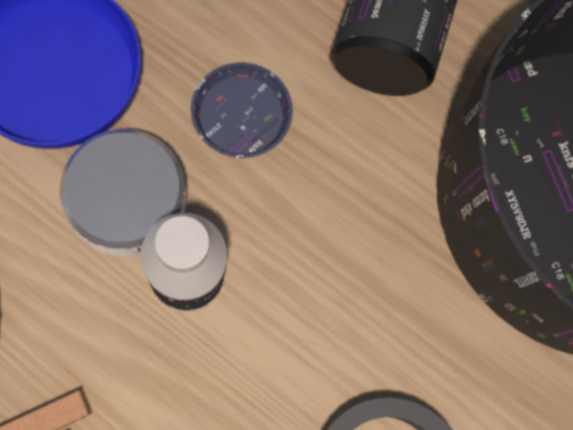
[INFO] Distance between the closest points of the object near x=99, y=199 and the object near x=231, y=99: 2.5cm
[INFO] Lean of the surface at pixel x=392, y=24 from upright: 82°
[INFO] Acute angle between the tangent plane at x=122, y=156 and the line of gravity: 90°
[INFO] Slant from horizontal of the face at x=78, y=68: 0°
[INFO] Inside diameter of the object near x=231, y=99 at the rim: 6.9cm
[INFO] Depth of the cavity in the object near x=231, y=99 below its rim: 1.0cm
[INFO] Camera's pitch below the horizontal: 74°
